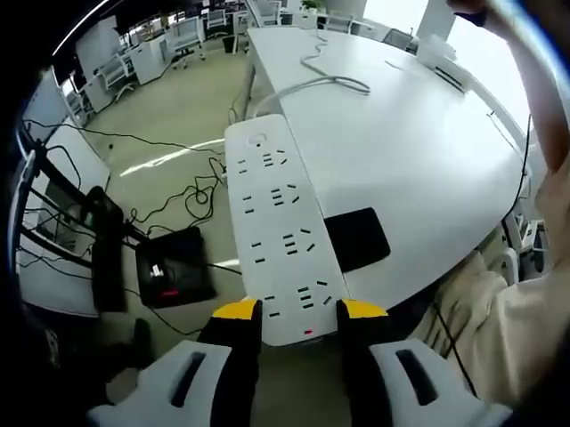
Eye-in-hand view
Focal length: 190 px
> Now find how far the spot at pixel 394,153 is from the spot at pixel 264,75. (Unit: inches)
11.9
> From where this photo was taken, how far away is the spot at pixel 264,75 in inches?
12.1
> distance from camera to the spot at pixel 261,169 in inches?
6.7
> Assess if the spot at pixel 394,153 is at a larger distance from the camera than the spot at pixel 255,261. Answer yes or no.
yes
